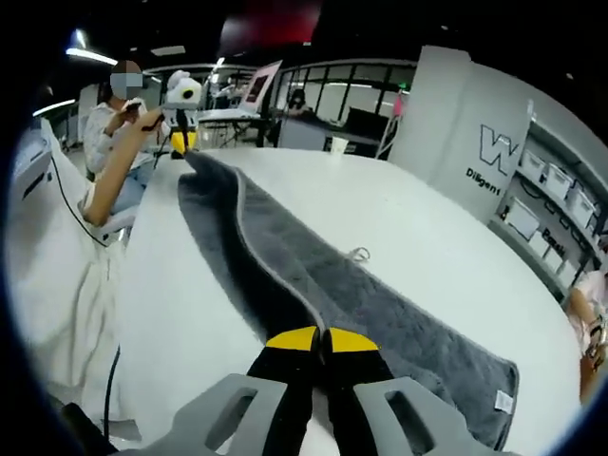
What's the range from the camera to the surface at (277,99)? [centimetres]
550.8 cm
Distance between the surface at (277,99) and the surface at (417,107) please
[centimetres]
519.6 cm
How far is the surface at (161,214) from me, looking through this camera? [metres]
0.276 m
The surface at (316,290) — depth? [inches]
9.1 in
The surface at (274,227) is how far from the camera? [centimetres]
31.3 cm
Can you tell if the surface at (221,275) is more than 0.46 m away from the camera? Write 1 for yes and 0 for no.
0
